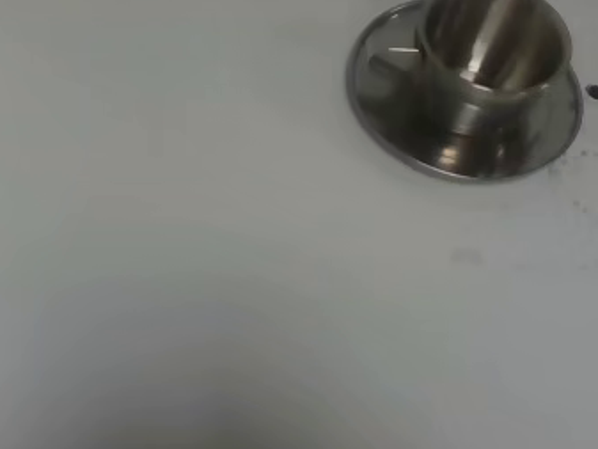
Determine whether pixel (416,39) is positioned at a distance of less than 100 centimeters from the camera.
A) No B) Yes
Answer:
B
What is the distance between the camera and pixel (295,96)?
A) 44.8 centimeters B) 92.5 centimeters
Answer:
A
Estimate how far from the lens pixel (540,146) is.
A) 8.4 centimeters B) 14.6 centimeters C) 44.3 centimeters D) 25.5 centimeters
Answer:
C
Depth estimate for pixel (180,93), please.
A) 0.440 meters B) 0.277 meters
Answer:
A
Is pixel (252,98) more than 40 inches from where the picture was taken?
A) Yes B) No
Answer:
B
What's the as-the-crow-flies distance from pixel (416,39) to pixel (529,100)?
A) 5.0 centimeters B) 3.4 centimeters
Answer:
A
